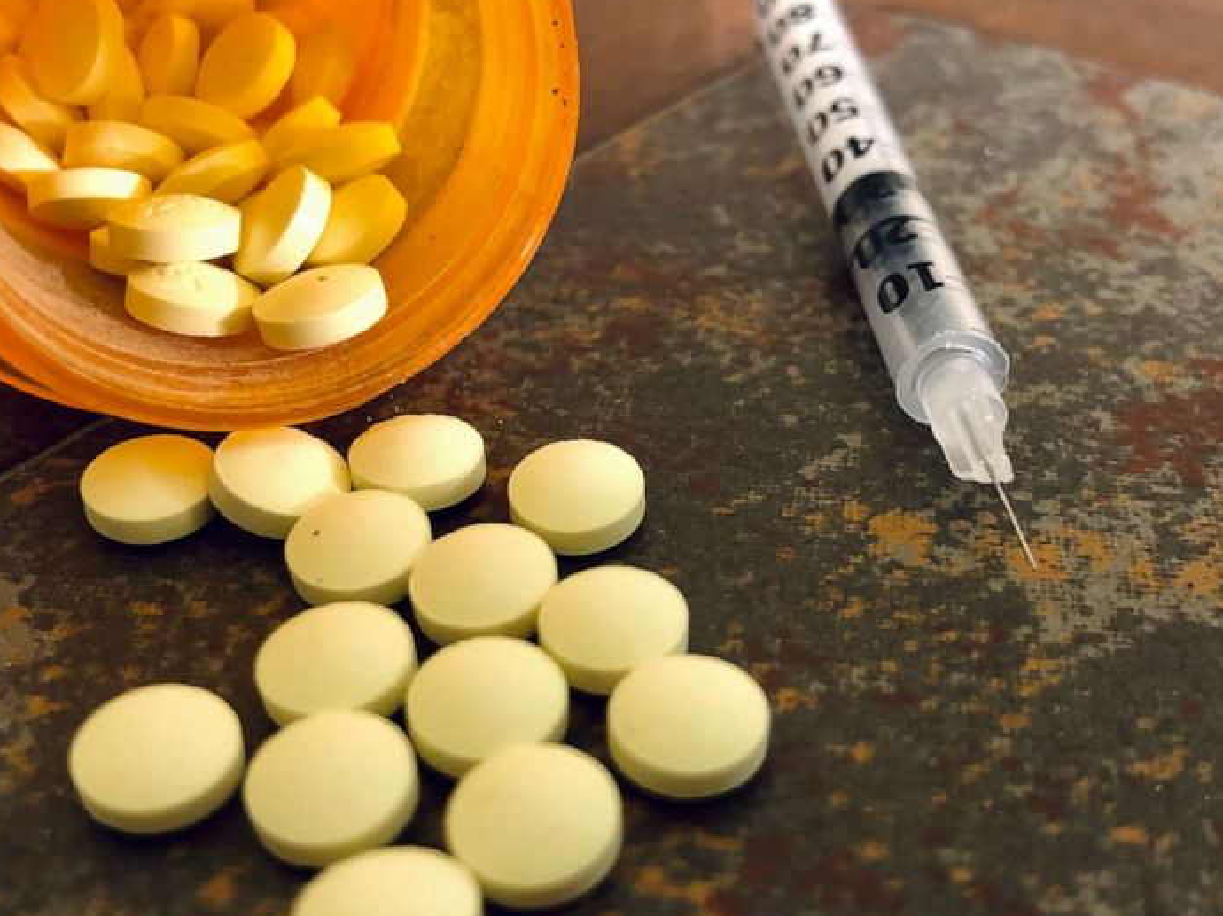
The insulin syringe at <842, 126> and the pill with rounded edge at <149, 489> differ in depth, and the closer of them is the pill with rounded edge.
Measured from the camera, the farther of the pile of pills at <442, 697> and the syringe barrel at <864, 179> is the syringe barrel.
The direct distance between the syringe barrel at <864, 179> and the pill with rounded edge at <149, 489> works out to 55 mm.
